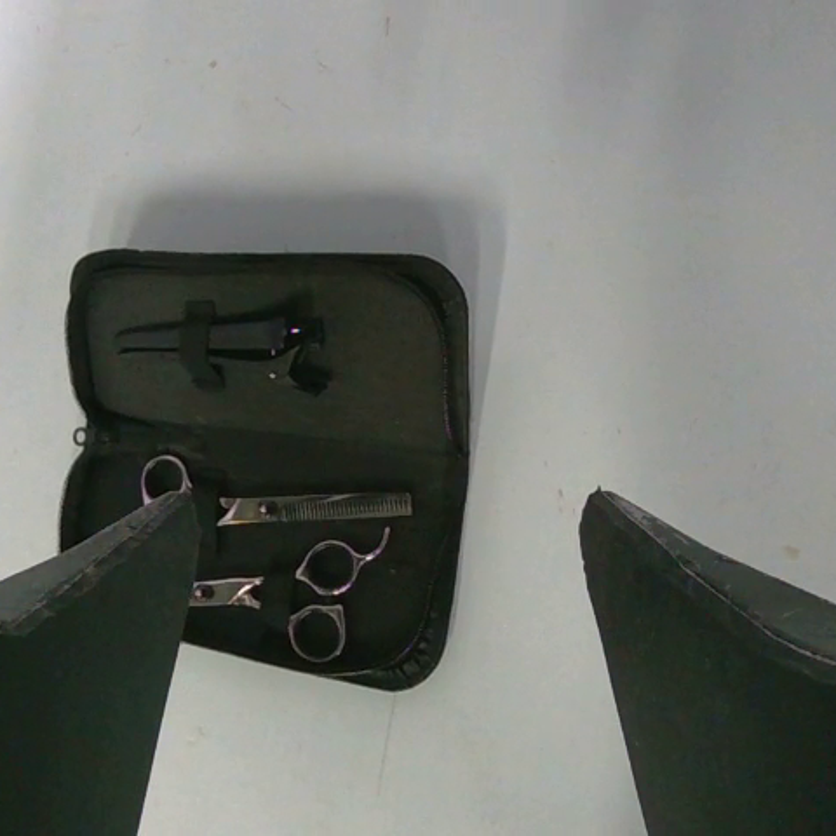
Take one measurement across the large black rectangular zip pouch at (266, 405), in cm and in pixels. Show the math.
Physical span ≈ 18.6 cm
Endpoints: (260, 660), (271, 255)
Span in the image = sqrt((271 - 260)^2 + (660 - 255)^2) = 405 px
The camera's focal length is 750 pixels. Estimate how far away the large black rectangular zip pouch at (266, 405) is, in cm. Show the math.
Distance = focal length * physical span / span in the image = 750 * 18.6 / 405 = 34.4 cm
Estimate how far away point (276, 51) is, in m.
0.407
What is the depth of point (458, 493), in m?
0.332
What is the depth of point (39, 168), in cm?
45.7
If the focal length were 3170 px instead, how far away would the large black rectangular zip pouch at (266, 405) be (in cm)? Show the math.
Distance = focal length * physical span / span in the image = 3170 * 18.6 / 405 = 145.6 cm
